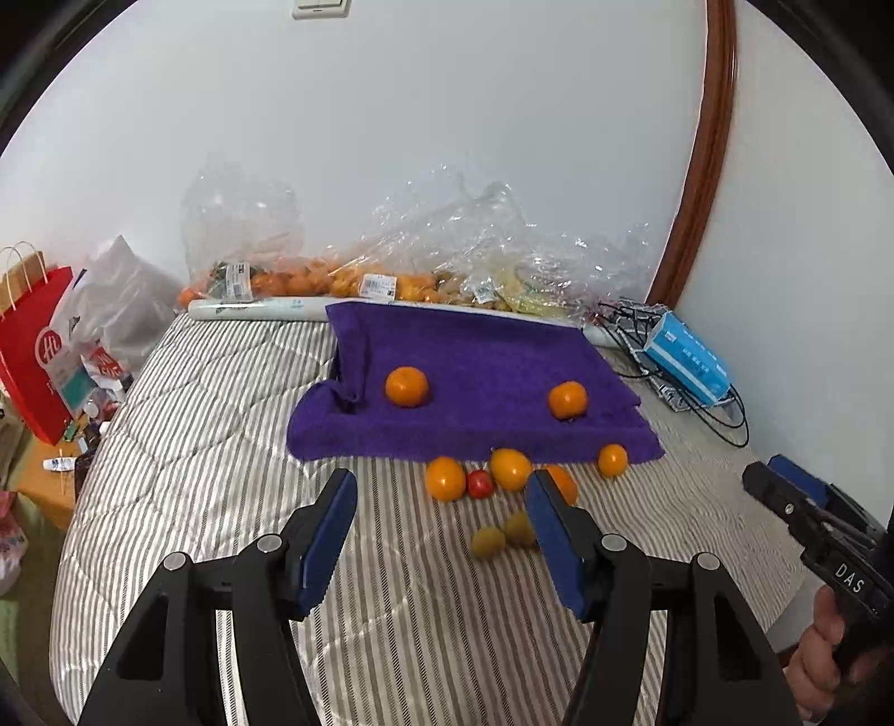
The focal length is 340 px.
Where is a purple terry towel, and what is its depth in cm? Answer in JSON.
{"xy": [491, 371], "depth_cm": 40.9}
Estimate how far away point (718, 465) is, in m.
0.348
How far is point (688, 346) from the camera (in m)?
0.428
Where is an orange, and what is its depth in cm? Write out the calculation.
Position in the image: (405, 384)
Edge pixels: (385, 387), (428, 387)
Size in pixels = 428 - 385 = 43 px
True size ≈ 4.1 cm
Distance = focal length × true size / size in pixels = 340 × 4.1 / 43 = 32.4 cm
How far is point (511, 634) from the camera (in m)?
0.188
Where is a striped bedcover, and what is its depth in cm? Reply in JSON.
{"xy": [420, 634], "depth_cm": 18.2}
